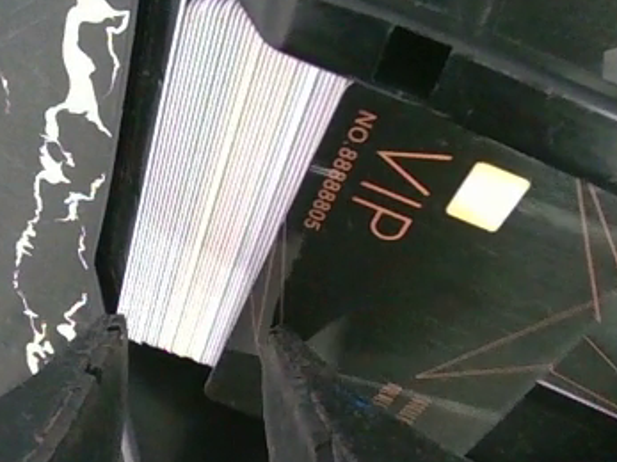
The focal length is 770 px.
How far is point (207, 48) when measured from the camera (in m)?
0.12

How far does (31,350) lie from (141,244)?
15.5 cm

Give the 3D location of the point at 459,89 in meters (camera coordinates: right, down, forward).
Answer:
(0.016, -0.016, 0.089)

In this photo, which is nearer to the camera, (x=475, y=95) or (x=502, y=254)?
(x=475, y=95)

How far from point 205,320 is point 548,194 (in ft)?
0.23

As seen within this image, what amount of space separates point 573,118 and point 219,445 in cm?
10.6

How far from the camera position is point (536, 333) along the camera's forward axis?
0.13 metres

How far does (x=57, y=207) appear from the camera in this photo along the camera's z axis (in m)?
0.23

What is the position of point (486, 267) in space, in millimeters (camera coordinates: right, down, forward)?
(28, 6, 128)

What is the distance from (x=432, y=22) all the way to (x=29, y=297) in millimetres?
210

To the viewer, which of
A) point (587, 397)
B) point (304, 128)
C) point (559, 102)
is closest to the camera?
point (559, 102)

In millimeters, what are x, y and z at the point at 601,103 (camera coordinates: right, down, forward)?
(31, -14, 88)

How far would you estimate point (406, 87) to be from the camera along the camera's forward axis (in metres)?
0.09

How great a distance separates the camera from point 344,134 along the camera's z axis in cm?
12.0

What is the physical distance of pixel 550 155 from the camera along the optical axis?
0.302ft

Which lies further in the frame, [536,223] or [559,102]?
[536,223]

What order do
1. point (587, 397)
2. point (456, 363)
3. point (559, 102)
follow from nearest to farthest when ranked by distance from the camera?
point (559, 102), point (456, 363), point (587, 397)

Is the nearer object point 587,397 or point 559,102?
point 559,102

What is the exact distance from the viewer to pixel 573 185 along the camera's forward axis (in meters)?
0.12

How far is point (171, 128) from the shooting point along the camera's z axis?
0.13 m

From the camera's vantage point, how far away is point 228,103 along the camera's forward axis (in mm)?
122

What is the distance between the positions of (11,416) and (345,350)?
0.07m
